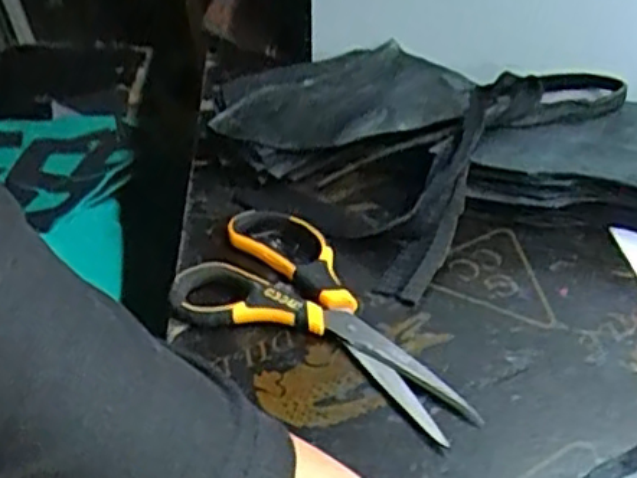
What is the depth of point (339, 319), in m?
0.457
